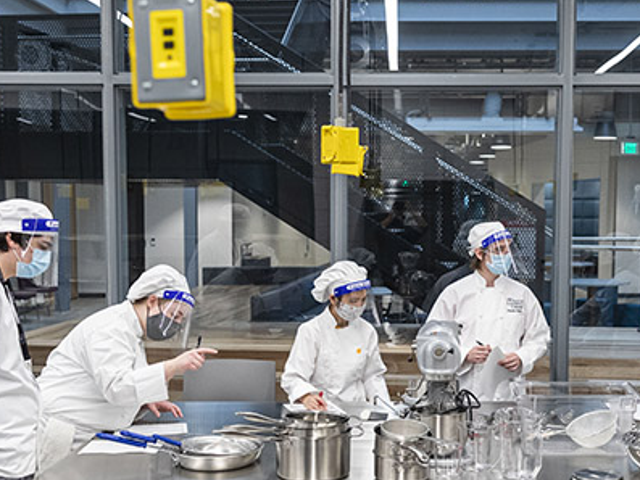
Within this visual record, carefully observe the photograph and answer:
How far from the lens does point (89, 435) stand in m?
3.31

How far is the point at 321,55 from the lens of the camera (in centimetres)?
444

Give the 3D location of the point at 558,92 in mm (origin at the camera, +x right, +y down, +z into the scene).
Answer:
(1174, -724, 4282)

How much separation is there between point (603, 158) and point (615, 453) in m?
2.01

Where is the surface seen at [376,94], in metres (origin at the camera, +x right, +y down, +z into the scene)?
(0.29, -0.72, 4.46)

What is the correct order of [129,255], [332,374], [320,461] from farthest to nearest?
[129,255]
[332,374]
[320,461]

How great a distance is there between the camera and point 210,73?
3.95 ft

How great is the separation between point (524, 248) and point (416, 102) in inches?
35.8

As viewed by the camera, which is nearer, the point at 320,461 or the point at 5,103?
the point at 320,461

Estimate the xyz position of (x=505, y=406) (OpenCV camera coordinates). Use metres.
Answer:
(0.60, 0.54, 2.77)

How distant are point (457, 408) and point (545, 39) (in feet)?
7.71

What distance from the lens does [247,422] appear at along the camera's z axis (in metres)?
3.07

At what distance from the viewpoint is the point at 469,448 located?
2646 mm

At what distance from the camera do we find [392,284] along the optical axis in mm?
4528

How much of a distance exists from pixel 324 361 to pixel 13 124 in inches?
81.5

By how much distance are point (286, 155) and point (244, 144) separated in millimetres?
215

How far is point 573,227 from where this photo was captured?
4348 mm

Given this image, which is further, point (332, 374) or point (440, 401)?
point (332, 374)

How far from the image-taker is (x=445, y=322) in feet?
11.7

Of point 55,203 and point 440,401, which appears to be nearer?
point 440,401

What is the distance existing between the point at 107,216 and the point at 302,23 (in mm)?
1367

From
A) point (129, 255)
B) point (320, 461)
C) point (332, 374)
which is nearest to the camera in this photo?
point (320, 461)

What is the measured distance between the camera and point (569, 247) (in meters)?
4.33
